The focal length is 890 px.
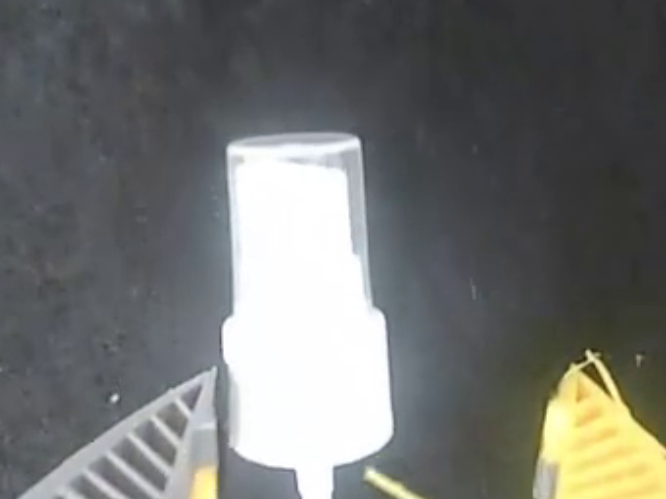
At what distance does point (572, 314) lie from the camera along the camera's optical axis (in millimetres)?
131

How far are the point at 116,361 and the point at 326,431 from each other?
4.2cm

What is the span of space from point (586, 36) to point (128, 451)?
0.08 m

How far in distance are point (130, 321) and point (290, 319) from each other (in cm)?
3.7

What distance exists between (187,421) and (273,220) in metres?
0.03

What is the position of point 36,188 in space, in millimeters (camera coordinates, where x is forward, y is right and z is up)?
(129, -43, 9)

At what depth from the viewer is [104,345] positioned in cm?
13.5

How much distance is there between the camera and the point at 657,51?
12.2cm

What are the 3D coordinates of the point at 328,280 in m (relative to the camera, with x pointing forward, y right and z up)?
(0.108, -0.001, -0.004)

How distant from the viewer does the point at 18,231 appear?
131mm

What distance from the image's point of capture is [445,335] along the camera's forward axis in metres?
0.13

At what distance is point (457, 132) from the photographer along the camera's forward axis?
125mm

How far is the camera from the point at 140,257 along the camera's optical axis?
13.1 centimetres

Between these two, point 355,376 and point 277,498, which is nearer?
point 355,376

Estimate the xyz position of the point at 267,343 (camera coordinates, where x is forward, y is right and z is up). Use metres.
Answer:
(0.109, -0.008, -0.012)

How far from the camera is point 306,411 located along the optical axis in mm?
108

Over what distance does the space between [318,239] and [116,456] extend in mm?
37

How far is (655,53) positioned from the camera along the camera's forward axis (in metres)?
0.12
